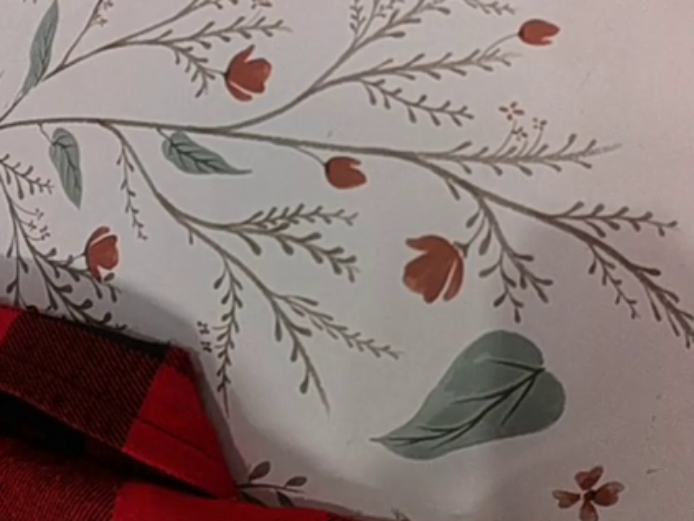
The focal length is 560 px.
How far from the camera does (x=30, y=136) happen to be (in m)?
0.135

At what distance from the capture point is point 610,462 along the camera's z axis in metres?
0.086

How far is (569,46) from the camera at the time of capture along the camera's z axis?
0.296ft

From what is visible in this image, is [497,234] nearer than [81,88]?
Yes

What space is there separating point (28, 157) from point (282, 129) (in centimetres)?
7.9

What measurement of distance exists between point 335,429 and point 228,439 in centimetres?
2.4

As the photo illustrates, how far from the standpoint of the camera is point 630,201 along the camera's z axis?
86 millimetres

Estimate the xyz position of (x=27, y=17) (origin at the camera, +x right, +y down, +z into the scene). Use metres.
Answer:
(-0.097, -0.073, 0.140)

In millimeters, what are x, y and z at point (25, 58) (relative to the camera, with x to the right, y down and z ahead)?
(-94, -59, 138)

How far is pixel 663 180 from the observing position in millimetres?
84

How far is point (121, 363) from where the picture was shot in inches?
4.13

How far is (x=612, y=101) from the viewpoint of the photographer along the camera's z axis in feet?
0.287

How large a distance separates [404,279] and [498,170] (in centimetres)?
2.5

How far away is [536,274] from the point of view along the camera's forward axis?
91 millimetres

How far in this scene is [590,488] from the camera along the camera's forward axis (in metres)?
0.087

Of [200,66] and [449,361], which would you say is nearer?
[449,361]

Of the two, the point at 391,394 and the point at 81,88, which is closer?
the point at 391,394

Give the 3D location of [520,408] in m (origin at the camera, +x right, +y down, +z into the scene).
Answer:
(0.030, 0.025, 0.092)

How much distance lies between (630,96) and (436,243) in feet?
0.143

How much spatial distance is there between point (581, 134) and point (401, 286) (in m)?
0.042

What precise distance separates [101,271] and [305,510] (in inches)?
2.80
